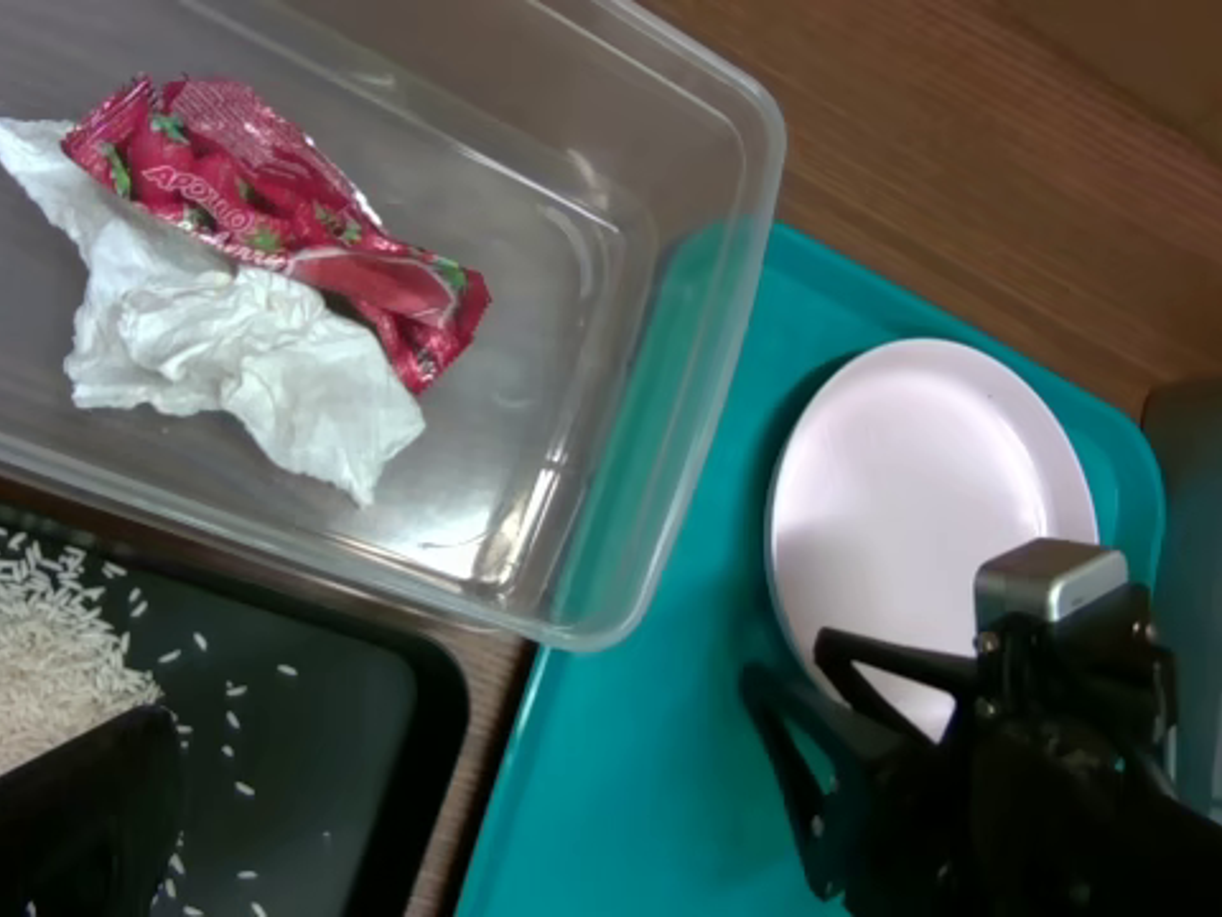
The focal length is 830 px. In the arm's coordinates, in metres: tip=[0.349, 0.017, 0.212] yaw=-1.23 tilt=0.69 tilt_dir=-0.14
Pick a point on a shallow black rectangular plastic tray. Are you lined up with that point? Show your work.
Shallow black rectangular plastic tray: at (344, 742)
Where the gripper would land, going straight down: (359, 635)
Error right in the picture: about -0.004 m
Error up in the picture: about -0.037 m
Picture right, in the arm's axes = (cos(yaw), sin(yaw)) = (cos(-1.23), sin(-1.23)) = (0.334, -0.942)
Picture up, in the arm's axes = (-sin(yaw), cos(yaw)) = (0.942, 0.334)
Move = error right * picture right + error up * picture up = -0.004 * (0.334, -0.942) + (-0.037) * (0.942, 0.334) = (-0.036, -0.009) m
Goal = tip + move = (0.349, 0.017) + (-0.036, -0.009) = (0.313, 0.008) m
Distance to move = sqrt((-0.036)^2 + (-0.009)^2) = 0.037 m
Lined up (within 0.02 m)? 0.037 >= 0.02, so no
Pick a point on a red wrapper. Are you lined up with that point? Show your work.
Red wrapper: at (182, 143)
Where the gripper would land, going straight down: (359, 635)
Error right in the picture: about -0.066 m
Error up in the picture: about 0.151 m
Picture right, in the arm's axes = (cos(yaw), sin(yaw)) = (cos(-1.23), sin(-1.23)) = (0.334, -0.942)
Picture up, in the arm's axes = (-sin(yaw), cos(yaw)) = (0.942, 0.334)
Move = error right * picture right + error up * picture up = -0.066 * (0.334, -0.942) + 0.151 * (0.942, 0.334) = (0.120, 0.113) m
Goal = tip + move = (0.349, 0.017) + (0.120, 0.113) = (0.469, 0.130) m
Distance to move = sqrt(0.120^2 + 0.113^2) = 0.165 m
Lined up (within 0.02 m)? 0.165 >= 0.02, so no
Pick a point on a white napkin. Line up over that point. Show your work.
White napkin: at (210, 334)
Where the gripper would land, going straight down: (359, 635)
Error right in the picture: about -0.054 m
Error up in the picture: about 0.095 m
Picture right, in the arm's axes = (cos(yaw), sin(yaw)) = (cos(-1.23), sin(-1.23)) = (0.334, -0.942)
Picture up, in the arm's axes = (-sin(yaw), cos(yaw)) = (0.942, 0.334)
Move = error right * picture right + error up * picture up = -0.054 * (0.334, -0.942) + 0.095 * (0.942, 0.334) = (0.071, 0.083) m
Goal = tip + move = (0.349, 0.017) + (0.071, 0.083) = (0.420, 0.100) m
Distance to move = sqrt(0.071^2 + 0.083^2) = 0.109 m
Lined up already (within 0.02 m)? 0.109 >= 0.02, so no
